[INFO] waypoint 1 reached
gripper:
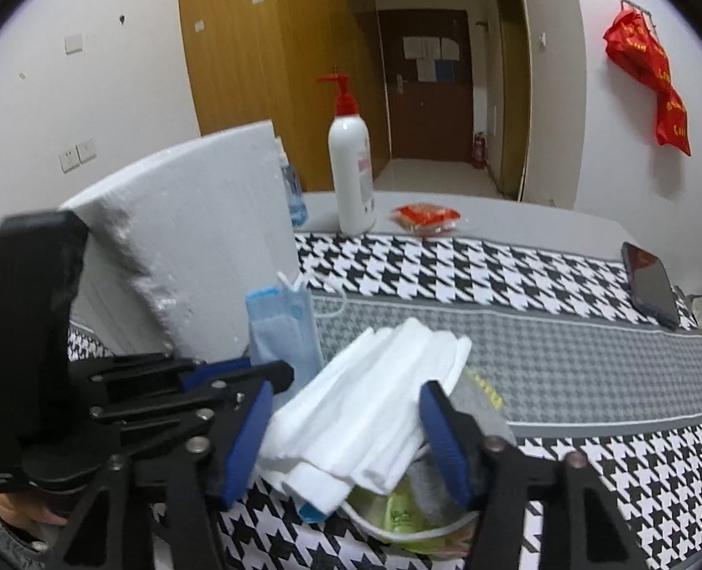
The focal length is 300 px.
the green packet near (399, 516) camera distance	9.6 cm
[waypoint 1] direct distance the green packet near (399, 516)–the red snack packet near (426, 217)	31.7 cm
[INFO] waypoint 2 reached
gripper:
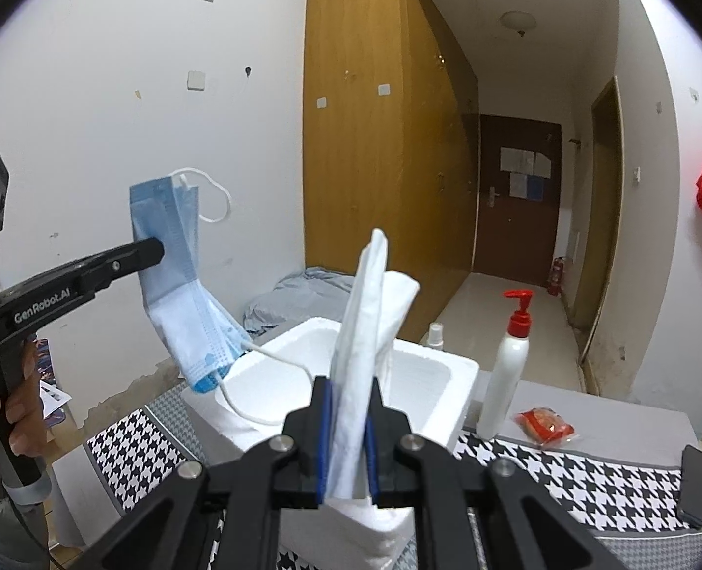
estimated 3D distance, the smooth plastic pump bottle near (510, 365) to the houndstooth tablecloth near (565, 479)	18.0 cm
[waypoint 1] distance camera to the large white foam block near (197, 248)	17.0 cm
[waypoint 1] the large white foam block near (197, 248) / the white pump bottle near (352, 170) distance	20.9 cm
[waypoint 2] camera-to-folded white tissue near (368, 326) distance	11.6 cm
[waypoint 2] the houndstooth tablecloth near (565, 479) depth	24.2 cm
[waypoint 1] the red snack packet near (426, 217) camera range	35.1 cm
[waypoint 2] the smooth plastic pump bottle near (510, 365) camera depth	29.8 cm
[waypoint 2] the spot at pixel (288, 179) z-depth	151.1 cm
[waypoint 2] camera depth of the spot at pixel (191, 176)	102.2 cm
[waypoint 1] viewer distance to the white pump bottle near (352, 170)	32.3 cm
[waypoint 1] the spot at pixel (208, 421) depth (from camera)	9.3 cm
